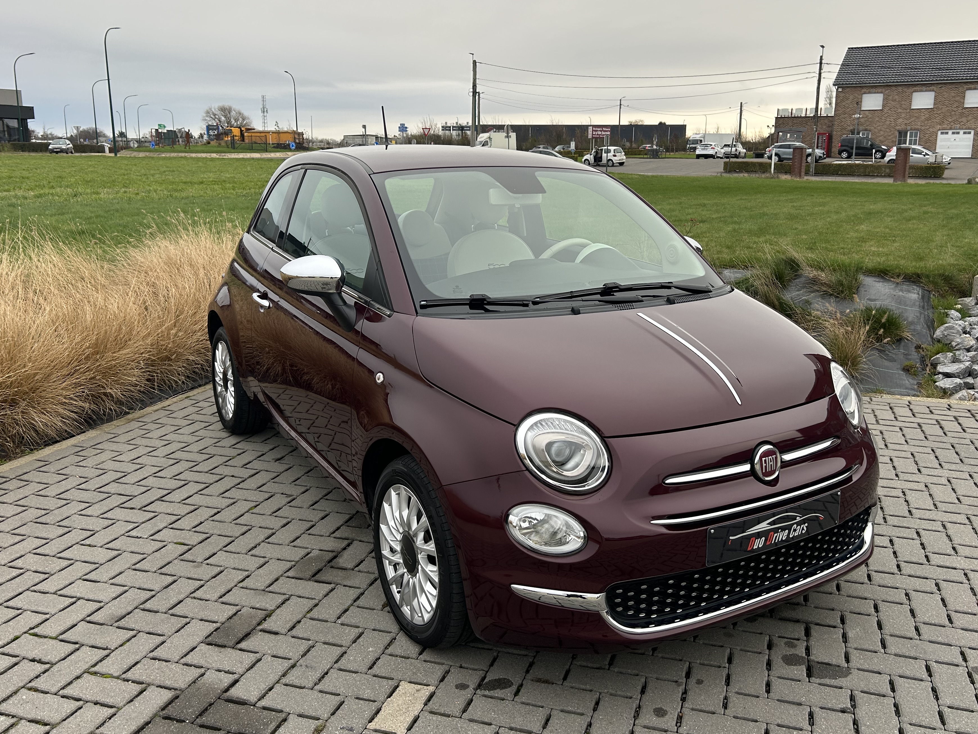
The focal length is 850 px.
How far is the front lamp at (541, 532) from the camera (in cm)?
219.1
